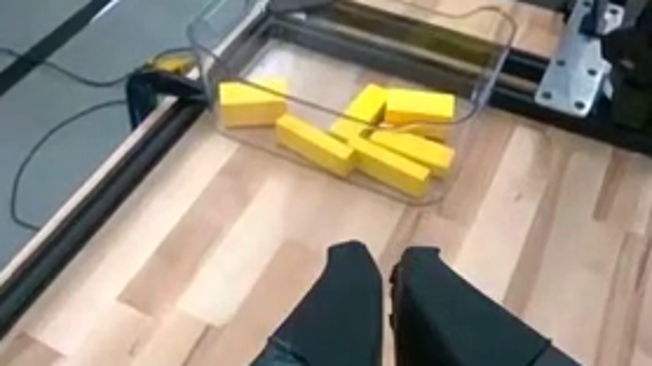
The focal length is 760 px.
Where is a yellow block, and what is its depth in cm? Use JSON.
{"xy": [303, 139], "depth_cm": 67.0}
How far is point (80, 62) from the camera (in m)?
2.148
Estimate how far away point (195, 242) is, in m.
0.617
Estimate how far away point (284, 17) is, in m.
0.806
